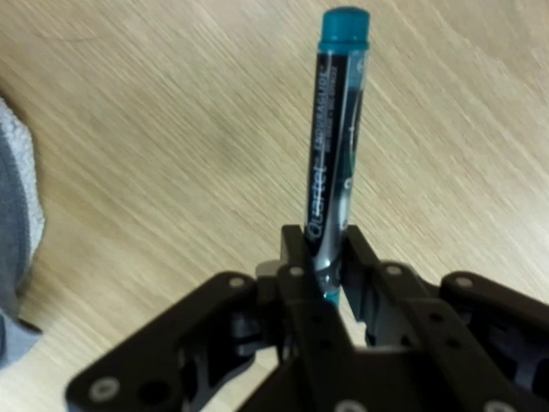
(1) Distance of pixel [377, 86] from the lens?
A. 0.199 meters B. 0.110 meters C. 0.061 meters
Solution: A
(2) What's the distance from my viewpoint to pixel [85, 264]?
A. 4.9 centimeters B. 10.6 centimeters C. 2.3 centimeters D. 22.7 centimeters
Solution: D
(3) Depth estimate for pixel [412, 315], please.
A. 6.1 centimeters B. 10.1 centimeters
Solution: B
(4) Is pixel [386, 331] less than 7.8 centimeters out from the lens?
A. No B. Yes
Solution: A
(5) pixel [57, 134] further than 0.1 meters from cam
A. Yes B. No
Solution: A
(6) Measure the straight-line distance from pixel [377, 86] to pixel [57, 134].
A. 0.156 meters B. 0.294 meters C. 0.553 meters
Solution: A
